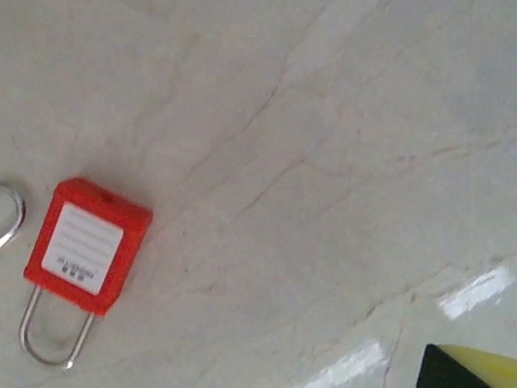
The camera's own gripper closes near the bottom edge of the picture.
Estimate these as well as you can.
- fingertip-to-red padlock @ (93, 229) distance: 11.2 cm
